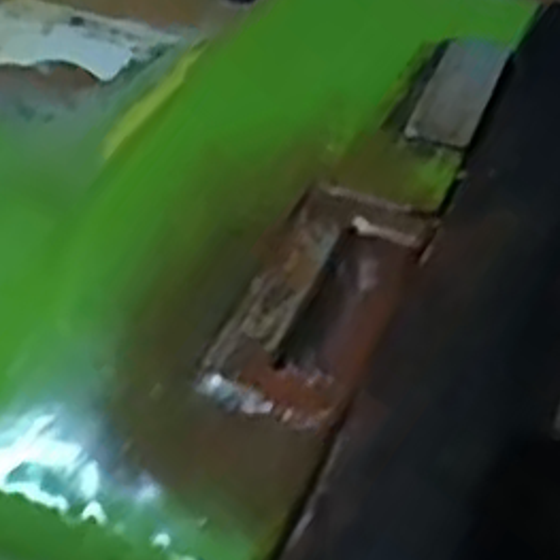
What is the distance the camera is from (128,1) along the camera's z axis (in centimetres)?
82.9

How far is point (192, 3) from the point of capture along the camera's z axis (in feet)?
2.721

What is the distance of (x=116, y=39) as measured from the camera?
780 millimetres

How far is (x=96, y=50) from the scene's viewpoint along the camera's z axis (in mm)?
772
